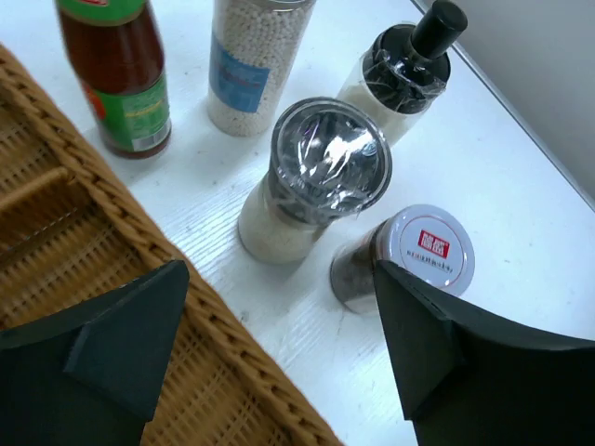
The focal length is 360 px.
Prompt: Which side of the fingers is the sauce bottle at (112, 42) on, and how far over (mm)?
Response: 83 mm to the left

Prompt: In which lateral direction, left or right, does the wicker tray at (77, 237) sit relative to the gripper?
Response: left

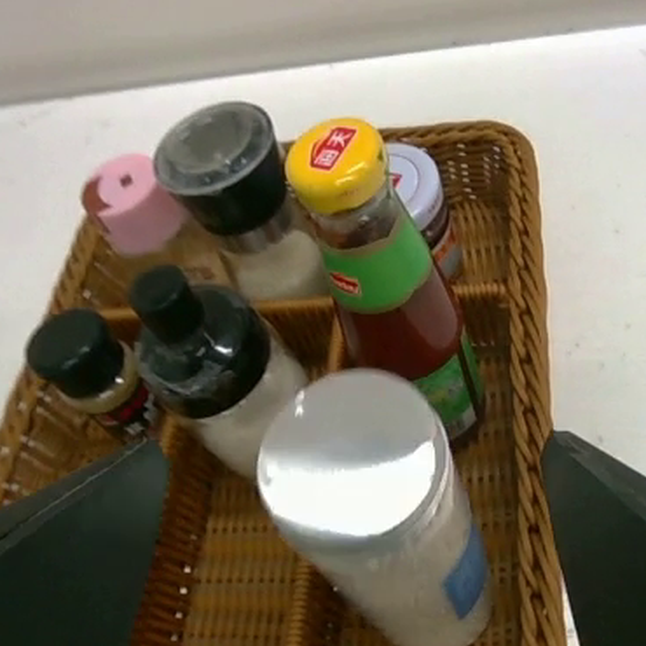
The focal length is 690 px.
Prompt: Which side of the fingers is the yellow cap on, and how far over (mm)?
Response: 5 mm to the left

Prompt: In which lateral direction, left or right, does the red sauce bottle sit relative to the gripper?
Response: right

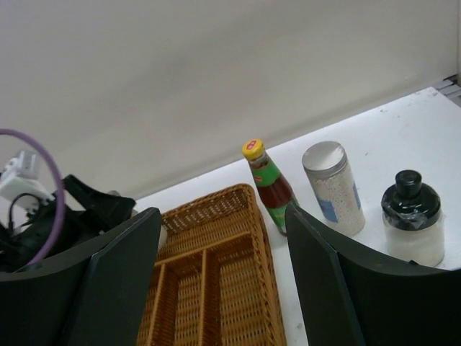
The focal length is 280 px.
Prompt: Which side of the fingers is the wicker tray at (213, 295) on, and how far over (mm)?
Response: 23 mm to the left

Prompt: In which lateral direction, left or right, does the white-lidded jar at (325, 163) sit relative to the gripper?
Response: right

